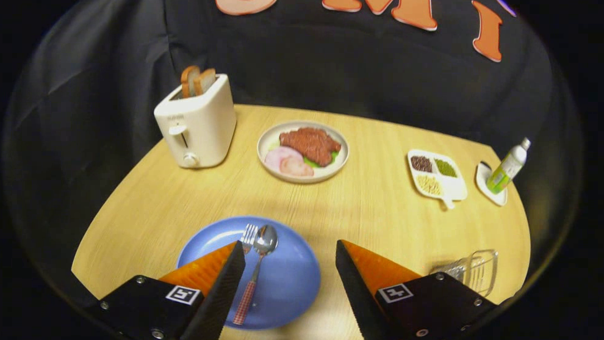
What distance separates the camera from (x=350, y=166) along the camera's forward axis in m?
0.43

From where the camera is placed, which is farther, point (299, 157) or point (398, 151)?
point (398, 151)

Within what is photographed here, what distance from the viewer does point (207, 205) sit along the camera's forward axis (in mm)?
338

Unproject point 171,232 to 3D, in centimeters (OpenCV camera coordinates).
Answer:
(-22.8, 13.0, 28.3)

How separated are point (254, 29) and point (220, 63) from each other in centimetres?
23.4

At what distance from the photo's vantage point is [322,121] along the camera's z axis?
1.928ft

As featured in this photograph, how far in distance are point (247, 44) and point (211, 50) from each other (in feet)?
0.59

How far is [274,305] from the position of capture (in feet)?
0.67

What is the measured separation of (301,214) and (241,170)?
170mm

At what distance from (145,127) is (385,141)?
0.93 metres

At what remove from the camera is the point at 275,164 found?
40.4 centimetres

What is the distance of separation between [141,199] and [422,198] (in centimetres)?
59.3

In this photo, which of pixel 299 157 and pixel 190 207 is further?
pixel 299 157

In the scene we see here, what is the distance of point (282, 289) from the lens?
226 millimetres

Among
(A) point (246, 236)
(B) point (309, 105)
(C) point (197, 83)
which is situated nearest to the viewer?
(A) point (246, 236)

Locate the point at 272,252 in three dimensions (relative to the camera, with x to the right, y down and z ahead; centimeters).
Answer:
(-4.1, 14.1, 27.0)

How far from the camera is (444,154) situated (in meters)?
0.47

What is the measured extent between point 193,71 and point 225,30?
0.40m

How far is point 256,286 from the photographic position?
0.744ft

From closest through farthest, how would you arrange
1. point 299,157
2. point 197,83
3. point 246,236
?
1. point 246,236
2. point 197,83
3. point 299,157

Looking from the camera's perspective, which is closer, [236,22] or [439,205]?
[439,205]

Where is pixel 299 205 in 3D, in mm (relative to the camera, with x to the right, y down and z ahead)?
(-3, 72, 351)

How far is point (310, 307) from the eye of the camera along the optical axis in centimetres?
21.1
